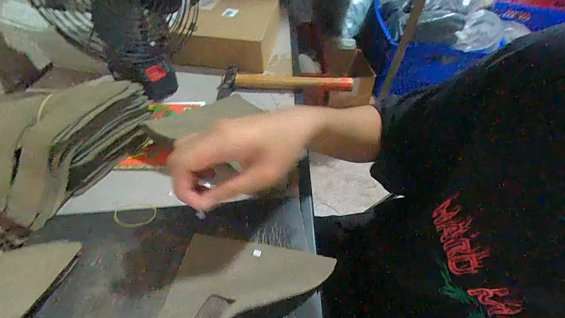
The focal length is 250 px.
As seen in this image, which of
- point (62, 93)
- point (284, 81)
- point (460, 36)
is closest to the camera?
point (62, 93)

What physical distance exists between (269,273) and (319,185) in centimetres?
105.5

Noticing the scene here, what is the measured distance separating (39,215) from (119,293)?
14.1cm

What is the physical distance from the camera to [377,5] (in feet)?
4.530

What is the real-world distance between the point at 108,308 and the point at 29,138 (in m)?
0.223

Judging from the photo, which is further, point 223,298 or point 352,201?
point 352,201

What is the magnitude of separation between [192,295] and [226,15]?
69.5 cm

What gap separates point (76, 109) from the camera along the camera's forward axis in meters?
0.324

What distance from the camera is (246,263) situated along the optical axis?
0.265 m

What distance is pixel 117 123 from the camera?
361mm

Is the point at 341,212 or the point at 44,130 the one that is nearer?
the point at 44,130

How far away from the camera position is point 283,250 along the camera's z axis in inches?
10.88

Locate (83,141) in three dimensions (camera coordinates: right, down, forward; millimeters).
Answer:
(-261, -22, 332)

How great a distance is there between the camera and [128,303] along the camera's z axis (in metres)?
0.238

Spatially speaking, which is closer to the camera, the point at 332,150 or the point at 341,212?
the point at 332,150

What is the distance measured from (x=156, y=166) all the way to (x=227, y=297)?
0.728ft

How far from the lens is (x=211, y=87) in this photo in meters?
0.599

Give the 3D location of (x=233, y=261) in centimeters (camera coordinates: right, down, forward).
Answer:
(-5.2, 10.8, 26.7)

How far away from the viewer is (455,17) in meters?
1.195

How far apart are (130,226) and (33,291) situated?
9.1 cm

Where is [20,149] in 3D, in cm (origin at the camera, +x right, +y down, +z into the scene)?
(-30.5, -1.1, 29.4)

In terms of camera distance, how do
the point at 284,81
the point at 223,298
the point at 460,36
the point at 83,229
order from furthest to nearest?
the point at 460,36
the point at 284,81
the point at 83,229
the point at 223,298

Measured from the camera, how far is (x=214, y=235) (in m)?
0.285
